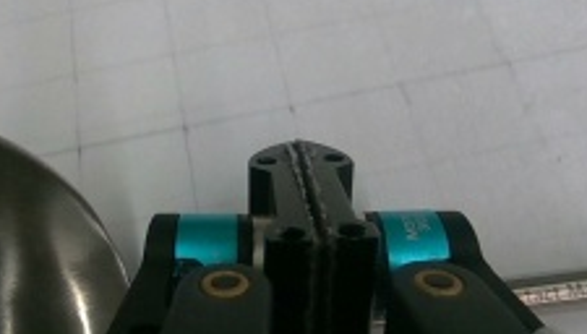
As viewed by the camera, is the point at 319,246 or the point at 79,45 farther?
the point at 79,45

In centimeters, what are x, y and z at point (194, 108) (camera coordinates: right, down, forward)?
(-2.2, -1.3, 12.5)

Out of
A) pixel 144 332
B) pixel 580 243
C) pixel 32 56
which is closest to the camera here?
pixel 144 332

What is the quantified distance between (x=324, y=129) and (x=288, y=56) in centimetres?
2.1

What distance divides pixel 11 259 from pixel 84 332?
18mm

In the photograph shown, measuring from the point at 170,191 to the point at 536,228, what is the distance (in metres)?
0.071

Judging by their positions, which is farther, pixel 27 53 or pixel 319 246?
pixel 27 53

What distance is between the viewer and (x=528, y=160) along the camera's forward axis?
0.118m

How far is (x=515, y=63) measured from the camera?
0.128 meters

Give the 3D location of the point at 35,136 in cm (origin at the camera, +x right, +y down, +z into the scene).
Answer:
(-5.8, -0.7, 12.2)

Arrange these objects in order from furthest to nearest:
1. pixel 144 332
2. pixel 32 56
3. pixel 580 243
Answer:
pixel 32 56, pixel 580 243, pixel 144 332

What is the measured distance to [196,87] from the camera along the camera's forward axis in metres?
0.127

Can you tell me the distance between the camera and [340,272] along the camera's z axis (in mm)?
74

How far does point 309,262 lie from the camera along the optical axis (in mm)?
75

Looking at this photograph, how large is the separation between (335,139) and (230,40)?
0.036 metres

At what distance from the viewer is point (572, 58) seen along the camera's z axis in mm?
128

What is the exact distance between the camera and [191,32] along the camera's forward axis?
134mm

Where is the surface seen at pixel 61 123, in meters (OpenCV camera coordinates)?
(-0.052, -0.010, 0.123)

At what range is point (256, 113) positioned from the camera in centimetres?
12.4

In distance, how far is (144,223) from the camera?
4.41 inches

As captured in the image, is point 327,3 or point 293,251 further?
point 327,3

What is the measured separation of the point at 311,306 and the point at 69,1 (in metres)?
0.105

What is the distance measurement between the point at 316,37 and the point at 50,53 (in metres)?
0.064
